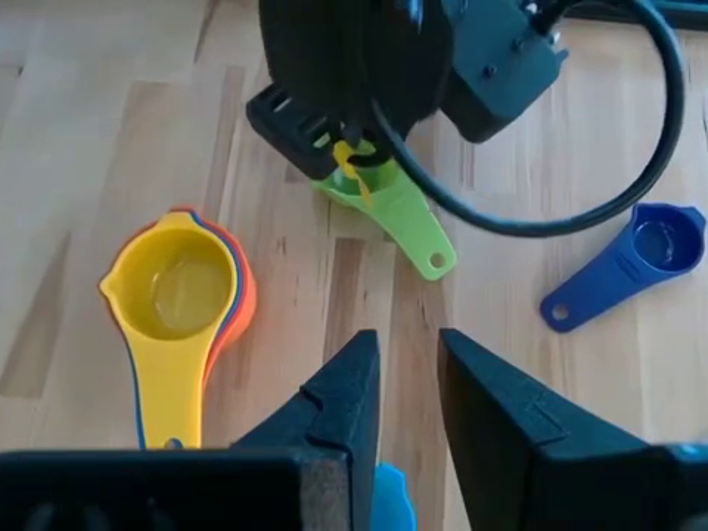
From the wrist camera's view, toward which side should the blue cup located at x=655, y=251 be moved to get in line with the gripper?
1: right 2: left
2

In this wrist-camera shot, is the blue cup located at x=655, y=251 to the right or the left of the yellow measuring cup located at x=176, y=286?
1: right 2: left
1

